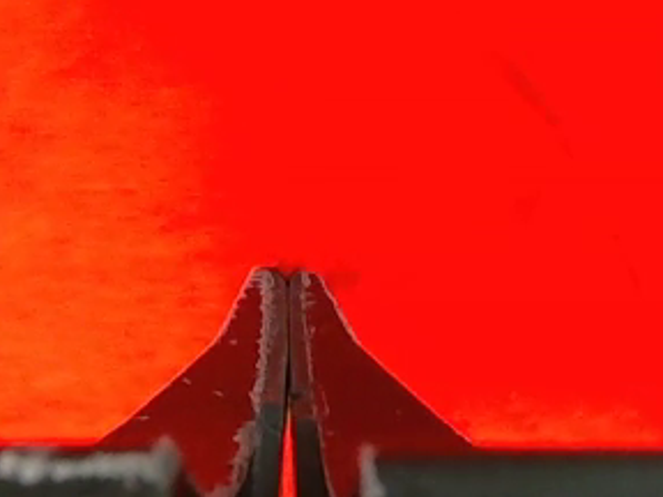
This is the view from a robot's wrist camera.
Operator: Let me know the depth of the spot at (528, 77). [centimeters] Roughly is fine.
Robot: 19
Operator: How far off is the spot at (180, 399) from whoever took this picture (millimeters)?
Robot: 92
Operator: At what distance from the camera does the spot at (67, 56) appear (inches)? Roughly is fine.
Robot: 7
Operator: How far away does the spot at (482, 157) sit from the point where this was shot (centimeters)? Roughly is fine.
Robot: 20
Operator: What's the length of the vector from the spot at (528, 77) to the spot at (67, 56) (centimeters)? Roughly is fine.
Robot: 10
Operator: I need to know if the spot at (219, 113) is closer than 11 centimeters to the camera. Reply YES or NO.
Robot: NO
